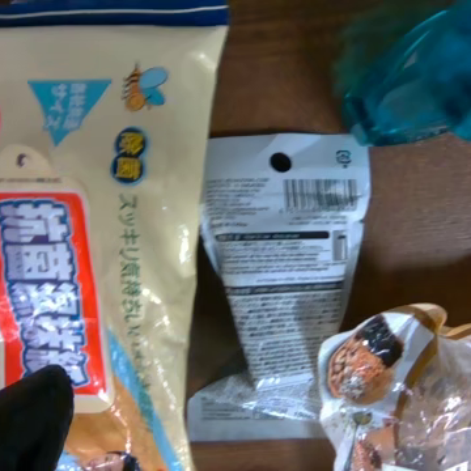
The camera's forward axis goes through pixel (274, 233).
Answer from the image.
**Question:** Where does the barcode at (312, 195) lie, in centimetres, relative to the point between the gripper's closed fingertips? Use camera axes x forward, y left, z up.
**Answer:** (8.5, -1.6, 5.1)

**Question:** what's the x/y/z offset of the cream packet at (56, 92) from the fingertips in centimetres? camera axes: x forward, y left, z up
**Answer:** (6.2, 8.1, 8.8)

